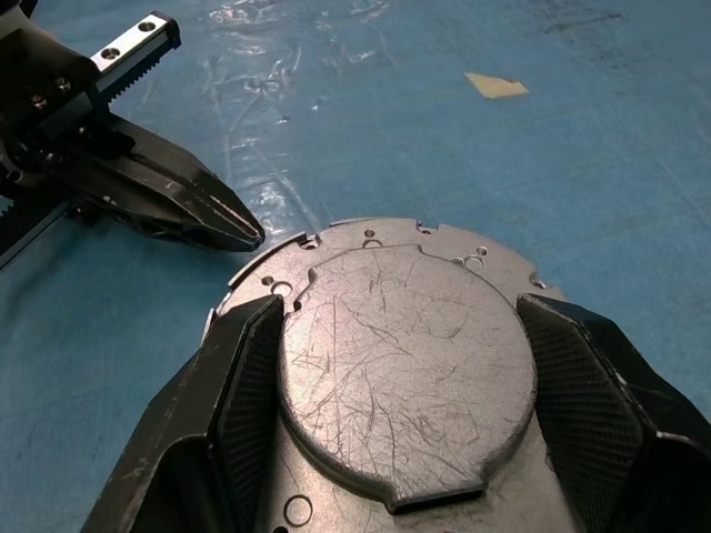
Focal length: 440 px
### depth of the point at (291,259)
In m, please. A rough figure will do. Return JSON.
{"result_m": 0.11}

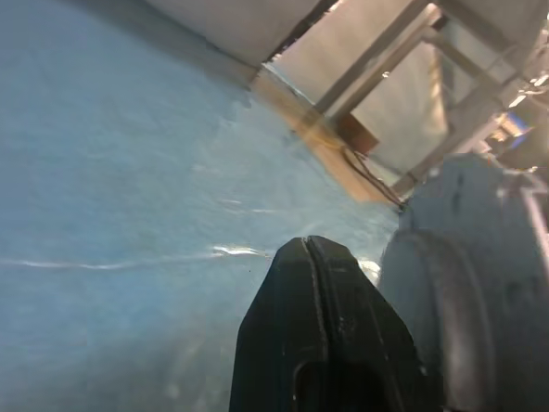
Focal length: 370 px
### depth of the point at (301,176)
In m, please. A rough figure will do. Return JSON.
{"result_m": 0.45}

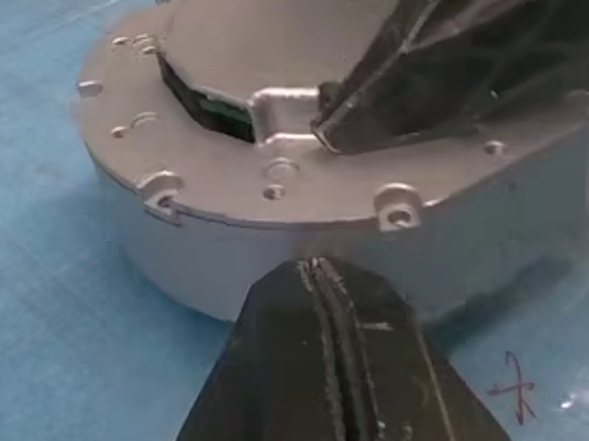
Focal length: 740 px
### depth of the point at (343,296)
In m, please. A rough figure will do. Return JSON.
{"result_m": 0.09}

